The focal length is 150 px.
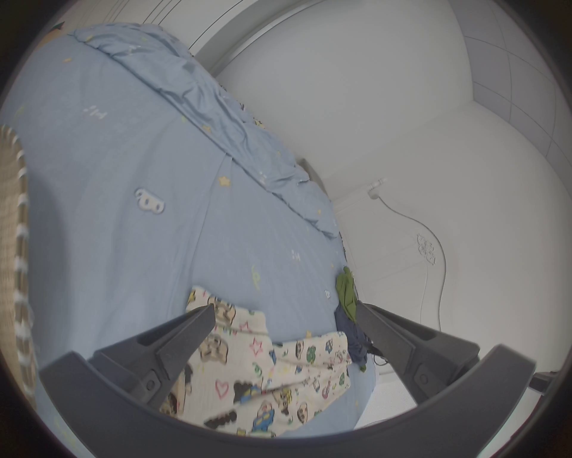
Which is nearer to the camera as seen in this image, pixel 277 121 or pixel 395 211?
pixel 395 211

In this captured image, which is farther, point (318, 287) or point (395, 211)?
point (395, 211)

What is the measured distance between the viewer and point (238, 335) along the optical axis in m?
0.211

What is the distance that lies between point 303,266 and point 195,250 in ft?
1.165

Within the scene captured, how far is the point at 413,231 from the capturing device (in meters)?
0.905

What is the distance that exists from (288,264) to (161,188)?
35.7 cm

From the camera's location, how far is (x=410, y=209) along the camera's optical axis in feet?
3.217

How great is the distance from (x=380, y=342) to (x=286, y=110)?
158.6 centimetres

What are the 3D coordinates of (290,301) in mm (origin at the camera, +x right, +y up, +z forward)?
(11, -180, 369)

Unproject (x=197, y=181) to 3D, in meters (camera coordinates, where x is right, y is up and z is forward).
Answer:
(-0.183, 0.100, 0.288)

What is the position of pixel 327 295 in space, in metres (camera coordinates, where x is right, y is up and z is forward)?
(0.166, -0.261, 0.574)

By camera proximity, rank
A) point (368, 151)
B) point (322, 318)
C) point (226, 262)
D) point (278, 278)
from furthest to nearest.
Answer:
point (368, 151) → point (322, 318) → point (278, 278) → point (226, 262)

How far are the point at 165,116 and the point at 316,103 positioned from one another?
4.431ft

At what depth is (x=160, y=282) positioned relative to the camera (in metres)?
0.160

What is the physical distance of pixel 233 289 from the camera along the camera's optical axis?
0.257m

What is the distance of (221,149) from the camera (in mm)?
404

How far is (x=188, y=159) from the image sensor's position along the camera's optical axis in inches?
11.23

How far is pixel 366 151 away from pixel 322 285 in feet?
5.425

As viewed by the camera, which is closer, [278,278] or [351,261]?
[278,278]

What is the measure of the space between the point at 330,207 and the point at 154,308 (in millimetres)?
984

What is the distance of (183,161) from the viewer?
0.891 ft

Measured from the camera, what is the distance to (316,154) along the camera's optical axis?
1.563 m

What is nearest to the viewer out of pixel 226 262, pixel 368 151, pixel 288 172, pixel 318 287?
pixel 226 262
